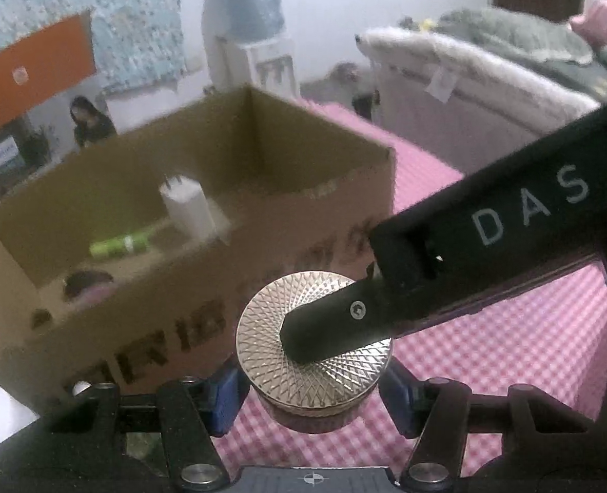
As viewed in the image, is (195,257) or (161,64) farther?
(161,64)

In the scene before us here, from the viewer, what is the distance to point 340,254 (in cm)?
25.6

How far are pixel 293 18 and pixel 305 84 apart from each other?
0.382 meters

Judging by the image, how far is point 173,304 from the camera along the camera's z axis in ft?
0.644

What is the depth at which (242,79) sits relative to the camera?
1.684m

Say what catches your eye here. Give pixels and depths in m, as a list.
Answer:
- open cardboard box (134, 323): 0.187 m
- white charger plug (189, 208): 0.343 m
- green tube (119, 245): 0.352 m
- pink checked tablecloth (493, 354): 0.239 m
- gold patterned lid (262, 334): 0.129 m

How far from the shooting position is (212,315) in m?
0.219

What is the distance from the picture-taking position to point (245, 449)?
212 millimetres

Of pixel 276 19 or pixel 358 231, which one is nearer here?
pixel 358 231

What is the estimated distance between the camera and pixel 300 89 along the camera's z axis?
1936 millimetres

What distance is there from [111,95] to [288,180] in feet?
5.067

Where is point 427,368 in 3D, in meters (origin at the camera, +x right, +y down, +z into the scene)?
(0.083, 0.081, 0.240)

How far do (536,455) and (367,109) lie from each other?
0.890 m

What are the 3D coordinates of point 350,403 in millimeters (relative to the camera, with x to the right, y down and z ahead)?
(14, 49, 113)

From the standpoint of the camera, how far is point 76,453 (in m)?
0.059

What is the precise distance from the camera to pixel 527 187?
0.057 meters

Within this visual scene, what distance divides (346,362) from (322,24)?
2.129 metres

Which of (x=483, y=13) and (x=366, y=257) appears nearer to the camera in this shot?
(x=366, y=257)
